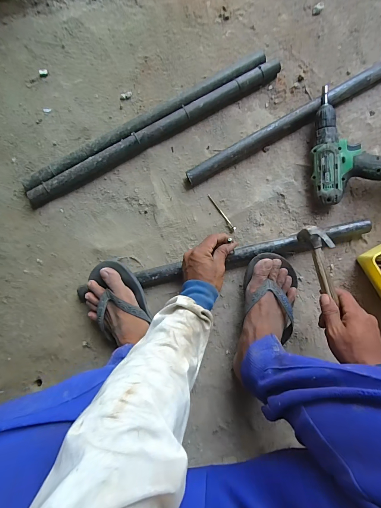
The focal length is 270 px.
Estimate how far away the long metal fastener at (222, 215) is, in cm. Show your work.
Endpoints: (208, 194), (234, 232)
True size: about 9.6 cm
Apparent size = sqrt((234 - 208)^2 + (232 - 194)^2) = 46 px
Depth = focal length * true size / apparent size = 270 * 9.6 / 46 = 56.3 cm
